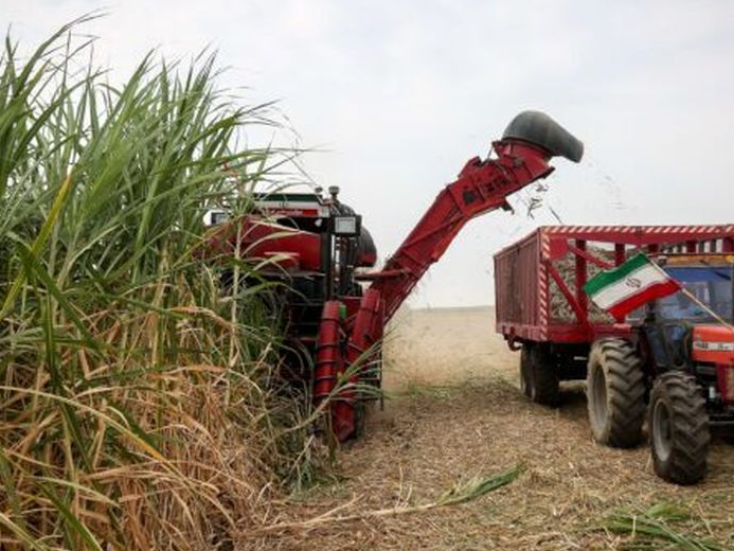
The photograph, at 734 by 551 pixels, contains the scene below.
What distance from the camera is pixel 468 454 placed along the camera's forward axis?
5.34 metres

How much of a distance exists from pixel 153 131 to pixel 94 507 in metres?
1.54

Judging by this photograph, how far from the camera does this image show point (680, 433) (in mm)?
4361

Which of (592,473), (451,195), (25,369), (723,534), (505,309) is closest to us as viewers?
(25,369)

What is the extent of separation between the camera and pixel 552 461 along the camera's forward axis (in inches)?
200

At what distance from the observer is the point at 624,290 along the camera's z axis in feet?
17.4

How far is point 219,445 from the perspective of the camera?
3080 mm

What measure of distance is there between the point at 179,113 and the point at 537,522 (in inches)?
105

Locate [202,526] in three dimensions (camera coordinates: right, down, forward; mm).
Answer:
(-715, 1093, 2951)

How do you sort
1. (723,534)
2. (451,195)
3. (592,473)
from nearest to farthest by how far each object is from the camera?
(723,534) → (592,473) → (451,195)

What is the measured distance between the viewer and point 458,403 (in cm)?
866

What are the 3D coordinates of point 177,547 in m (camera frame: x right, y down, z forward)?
(-0.71, 1.01, 2.52)

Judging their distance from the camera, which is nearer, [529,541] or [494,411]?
[529,541]

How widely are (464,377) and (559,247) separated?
4.68 m

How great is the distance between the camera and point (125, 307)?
8.51ft

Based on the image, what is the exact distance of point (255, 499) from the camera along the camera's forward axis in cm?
332

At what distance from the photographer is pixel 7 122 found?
1897 mm

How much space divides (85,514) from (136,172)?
4.68 ft

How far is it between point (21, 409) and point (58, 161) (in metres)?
1.01

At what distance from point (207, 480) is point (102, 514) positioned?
3.24 feet

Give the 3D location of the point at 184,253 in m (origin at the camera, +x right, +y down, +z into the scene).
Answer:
(-0.78, -0.09, 2.95)

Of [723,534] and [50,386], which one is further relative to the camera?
[723,534]

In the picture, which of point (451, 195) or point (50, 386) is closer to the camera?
point (50, 386)
